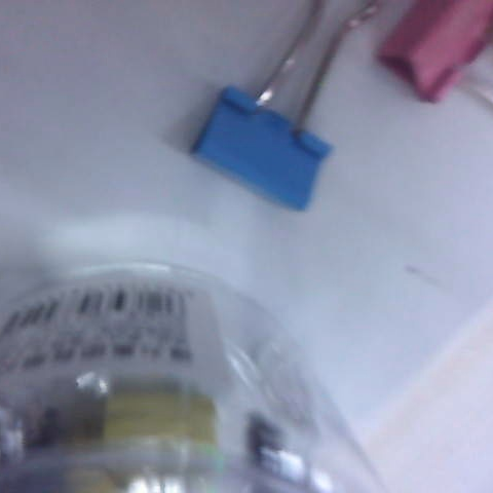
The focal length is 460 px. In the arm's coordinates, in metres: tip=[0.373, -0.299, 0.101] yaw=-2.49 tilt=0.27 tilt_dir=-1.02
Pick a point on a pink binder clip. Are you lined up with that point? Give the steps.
Pink binder clip: at (440, 36)
Going straight down, the gripper lands at: (159, 375)
Offset right in the picture ≈ 0.054 m
Offset up in the picture ≈ 0.079 m
Picture right, in the arm's axes = (cos(yaw), sin(yaw)) = (cos(-2.49), sin(-2.49)) = (-0.795, -0.606)
Picture up, in the arm's axes = (-sin(yaw), cos(yaw)) = (0.606, -0.795)
Move = offset right × picture right + offset up × picture up = 0.054 × (-0.795, -0.606) + 0.079 × (0.606, -0.795) = (0.005, -0.096) m
Goal = tip + move = (0.373, -0.299) + (0.005, -0.096) = (0.378, -0.395) m
Length of the move = √(0.005² + (-0.096)²) = 0.096 m
Lined up (within 0.02 m)? 0.096 ≥ 0.02, so no
